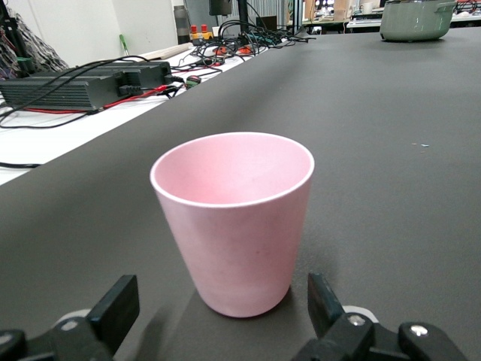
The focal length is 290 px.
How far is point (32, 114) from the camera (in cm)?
59.3
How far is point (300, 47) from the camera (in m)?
1.232
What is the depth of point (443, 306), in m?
0.154
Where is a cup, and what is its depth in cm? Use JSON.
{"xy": [234, 218], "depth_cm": 11.1}
